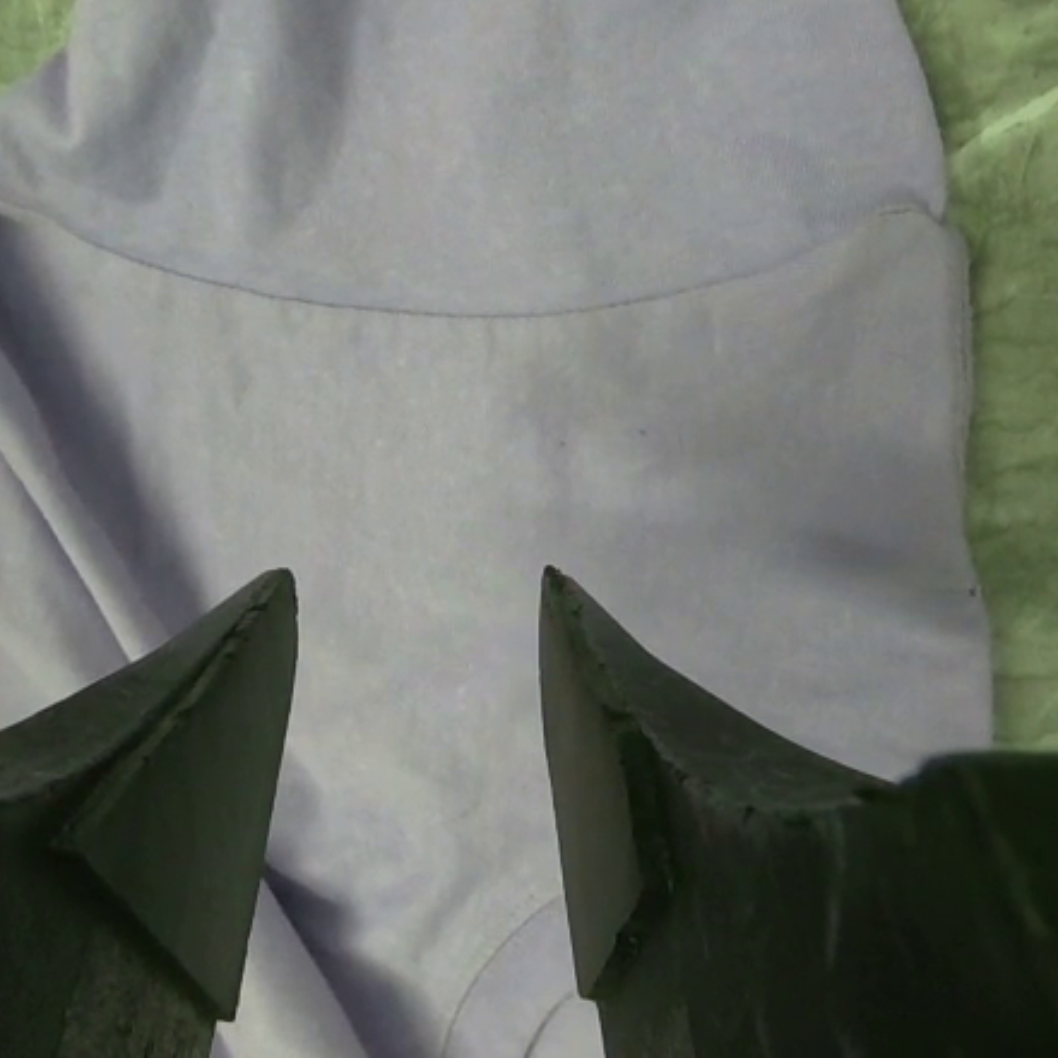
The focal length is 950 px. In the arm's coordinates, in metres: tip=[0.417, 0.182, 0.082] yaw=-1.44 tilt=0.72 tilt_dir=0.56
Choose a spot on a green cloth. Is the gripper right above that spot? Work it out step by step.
Green cloth: at (1049, 13)
Going straight down, the gripper lands at: (528, 494)
Offset right in the picture ≈ 0.089 m
Offset up in the picture ≈ 0.092 m
Picture right, in the arm's axes = (cos(yaw), sin(yaw)) = (cos(-1.44), sin(-1.44)) = (0.130, -0.991)
Picture up, in the arm's axes = (-sin(yaw), cos(yaw)) = (0.991, 0.130)
Move = offset right × picture right + offset up × picture up = 0.089 × (0.130, -0.991) + 0.092 × (0.991, 0.130) = (0.103, -0.076) m
New position = tip + move = (0.417, 0.182) + (0.103, -0.076) = (0.520, 0.106) m
Distance to move = √(0.103² + (-0.076)²) = 0.128 m
Lined up (within 0.02 m)? 0.128 ≥ 0.02, so no
